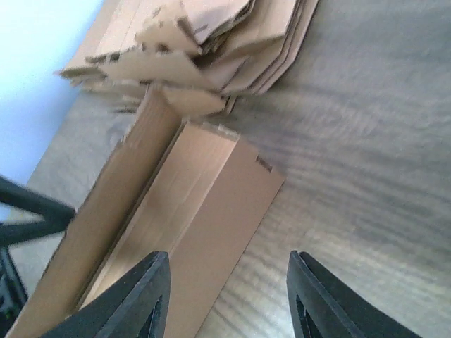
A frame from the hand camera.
<question>Gripper needs to line up with the creased cardboard seen at x=202, y=208. Right or left? Return JSON.</question>
<answer>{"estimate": "left"}</answer>
<question>would the gripper's fingertips end up short of the creased cardboard seen at x=202, y=208 after going 3.6 centimeters forward? Return JSON.</question>
<answer>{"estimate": true}</answer>
